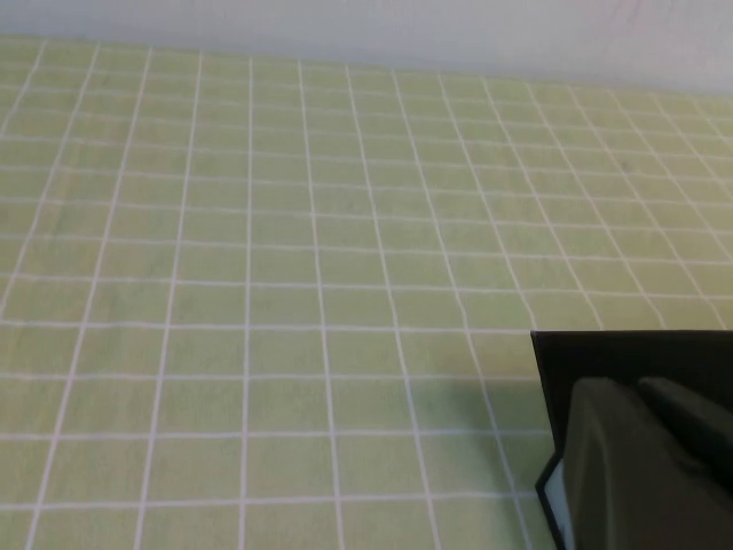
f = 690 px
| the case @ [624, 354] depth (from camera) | 368 mm |
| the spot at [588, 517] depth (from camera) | 101 mm |
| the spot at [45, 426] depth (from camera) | 367 mm |
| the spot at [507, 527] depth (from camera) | 357 mm |
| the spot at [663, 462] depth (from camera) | 85 mm |
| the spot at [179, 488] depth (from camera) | 351 mm |
